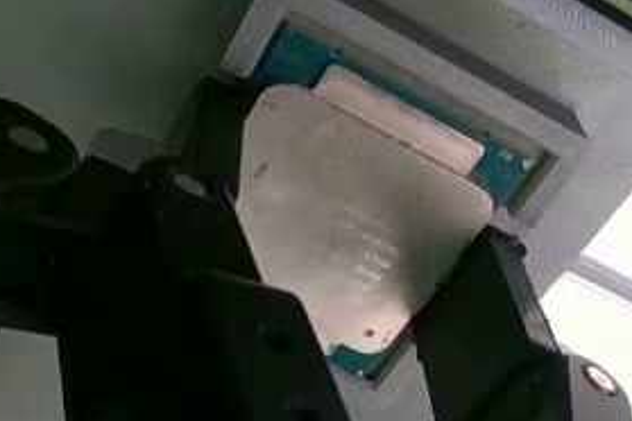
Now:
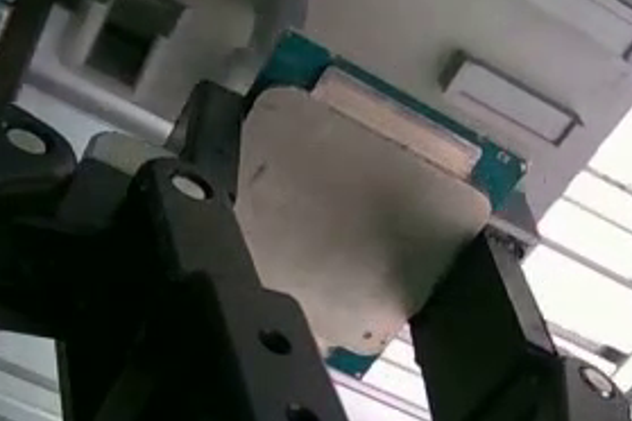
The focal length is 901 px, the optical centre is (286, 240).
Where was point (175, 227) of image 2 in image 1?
on the gripper
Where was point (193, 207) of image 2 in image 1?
on the gripper
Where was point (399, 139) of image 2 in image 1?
moved
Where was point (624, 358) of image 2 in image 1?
out of view
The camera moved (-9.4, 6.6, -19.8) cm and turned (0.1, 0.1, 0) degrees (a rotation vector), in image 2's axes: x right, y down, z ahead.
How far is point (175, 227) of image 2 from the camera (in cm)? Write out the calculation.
In image 1: it moves with the camera, so can't triangulate
Estimated depth ≈ 10.2 cm
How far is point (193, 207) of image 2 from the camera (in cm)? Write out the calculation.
In image 1: it moves with the camera, so can't triangulate
Estimated depth ≈ 10.8 cm
